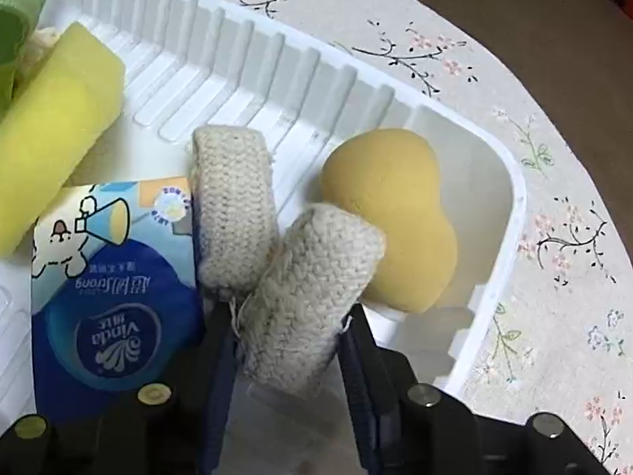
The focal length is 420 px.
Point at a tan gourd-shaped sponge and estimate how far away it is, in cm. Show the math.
Position in the image: (395, 215)
Edge pixels: (359, 133), (434, 305)
Span in the image = √((434 - 359)² + (305 - 133)²) = 188 px
Physical span ≈ 5.8 cm
Depth = focal length · physical span / span in the image = 420 · 5.8 / 188 = 13.0 cm
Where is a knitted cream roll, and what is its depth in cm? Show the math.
Position in the image: (234, 209)
Edge pixels: (193, 213), (275, 206)
Span in the image = √((275 - 193)² + (213 - 206)²) = 82 px
Physical span ≈ 2.4 cm
Depth = focal length · physical span / span in the image = 420 · 2.4 / 82 = 12.3 cm
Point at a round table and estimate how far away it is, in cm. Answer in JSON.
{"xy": [546, 174], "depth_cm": 17.0}
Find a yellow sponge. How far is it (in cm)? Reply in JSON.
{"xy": [38, 160], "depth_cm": 10.4}
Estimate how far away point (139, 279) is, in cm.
11.1
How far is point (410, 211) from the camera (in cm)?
11.9
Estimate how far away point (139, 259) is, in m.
0.113
